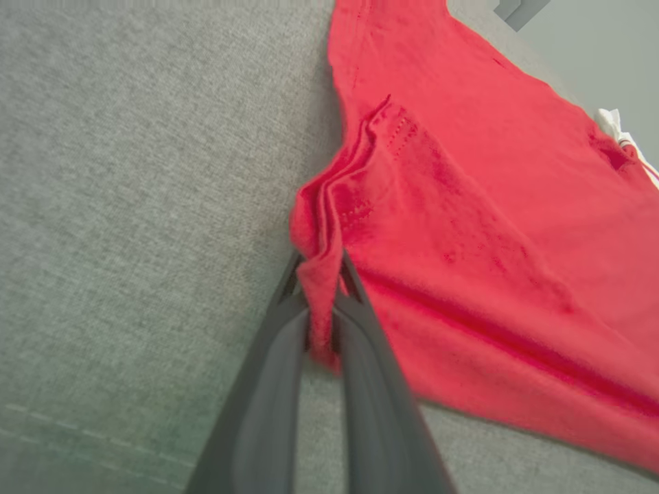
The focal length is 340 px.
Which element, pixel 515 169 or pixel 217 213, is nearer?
pixel 217 213

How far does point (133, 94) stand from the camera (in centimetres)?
9.5

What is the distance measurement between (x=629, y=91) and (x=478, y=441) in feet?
2.90

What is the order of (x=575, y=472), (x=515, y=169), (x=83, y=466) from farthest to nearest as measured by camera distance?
(x=515, y=169) → (x=575, y=472) → (x=83, y=466)

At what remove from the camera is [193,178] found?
97mm

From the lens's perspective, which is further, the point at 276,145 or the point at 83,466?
the point at 276,145

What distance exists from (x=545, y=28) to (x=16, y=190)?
2.766 ft

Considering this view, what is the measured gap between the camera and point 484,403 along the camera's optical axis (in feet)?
0.43

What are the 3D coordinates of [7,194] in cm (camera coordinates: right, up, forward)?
(-7.9, 1.3, 7.5)

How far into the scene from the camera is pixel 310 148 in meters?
0.12

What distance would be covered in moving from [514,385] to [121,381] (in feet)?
0.45

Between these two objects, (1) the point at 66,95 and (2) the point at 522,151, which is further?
(2) the point at 522,151

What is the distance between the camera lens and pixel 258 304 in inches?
3.80

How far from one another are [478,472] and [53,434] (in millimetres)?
133

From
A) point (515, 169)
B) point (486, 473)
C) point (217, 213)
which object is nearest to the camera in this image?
point (217, 213)

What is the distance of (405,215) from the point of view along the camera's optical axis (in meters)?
0.13

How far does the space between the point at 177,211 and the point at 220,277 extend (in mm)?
22

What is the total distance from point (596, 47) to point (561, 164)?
647mm

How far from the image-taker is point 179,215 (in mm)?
92

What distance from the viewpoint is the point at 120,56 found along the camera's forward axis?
9.6 centimetres

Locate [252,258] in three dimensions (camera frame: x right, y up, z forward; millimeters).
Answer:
(-23, -3, 99)

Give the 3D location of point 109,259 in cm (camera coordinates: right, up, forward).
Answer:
(-5.6, -0.3, 8.2)

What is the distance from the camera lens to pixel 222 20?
118 millimetres
